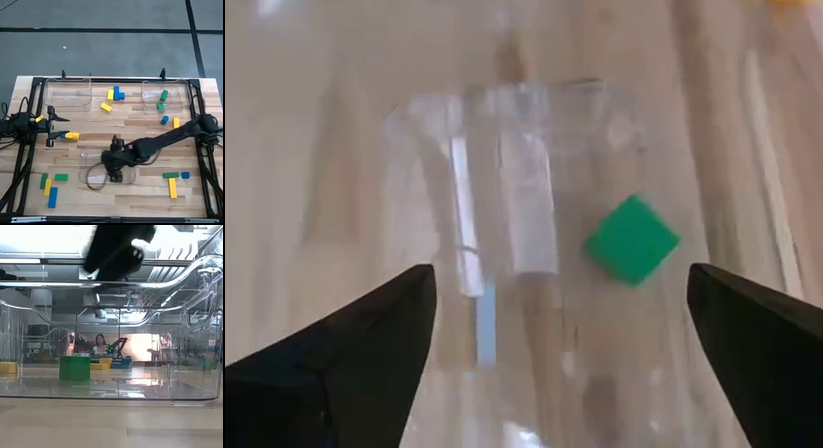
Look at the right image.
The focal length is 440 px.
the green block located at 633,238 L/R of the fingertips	right
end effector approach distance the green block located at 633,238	3.1 in
